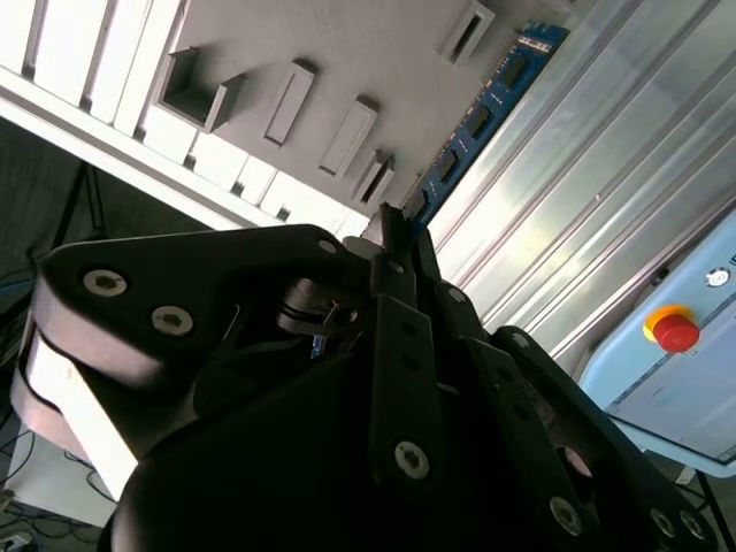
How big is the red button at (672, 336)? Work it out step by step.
True size ≈ 2.8 cm
Opposite edges: (662, 347), (689, 320)
Size in pixels = √((689 − 662)² + (347 − 320)²) = 38 px
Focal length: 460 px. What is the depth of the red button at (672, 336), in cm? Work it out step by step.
Depth = focal length × true size / size in pixels = 460 × 2.8 / 38 = 33.9 cm
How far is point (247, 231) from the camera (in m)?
0.103
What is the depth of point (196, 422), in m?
0.064
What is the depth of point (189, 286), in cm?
8.0
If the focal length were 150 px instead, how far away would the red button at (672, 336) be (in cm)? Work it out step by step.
Depth = focal length × true size / size in pixels = 150 × 2.8 / 38 = 11.1 cm
